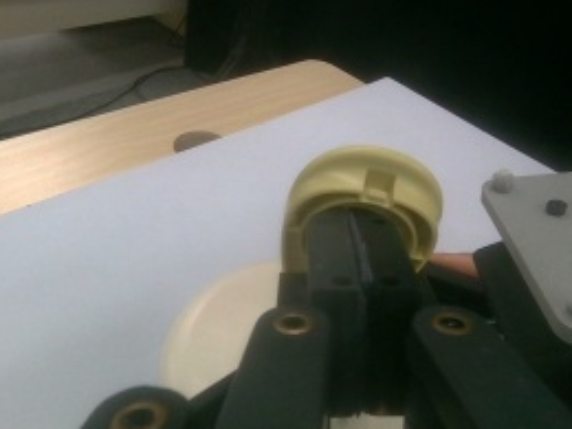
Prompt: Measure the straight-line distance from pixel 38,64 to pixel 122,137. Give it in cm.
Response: about 147 cm

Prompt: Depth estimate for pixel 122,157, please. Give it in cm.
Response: about 38 cm

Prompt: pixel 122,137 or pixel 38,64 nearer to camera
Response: pixel 122,137

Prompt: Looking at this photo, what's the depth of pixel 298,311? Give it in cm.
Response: about 7 cm

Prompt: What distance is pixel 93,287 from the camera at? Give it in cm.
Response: about 26 cm

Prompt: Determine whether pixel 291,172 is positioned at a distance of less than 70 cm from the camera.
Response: yes

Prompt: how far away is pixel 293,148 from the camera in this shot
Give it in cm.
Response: about 40 cm

